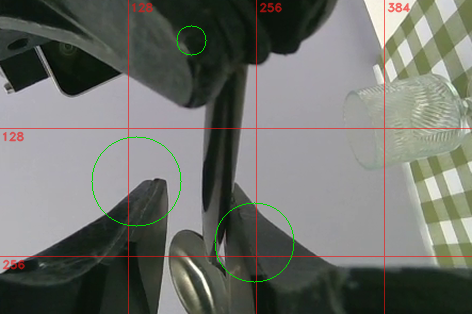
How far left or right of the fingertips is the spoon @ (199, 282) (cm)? 0.2 to the right
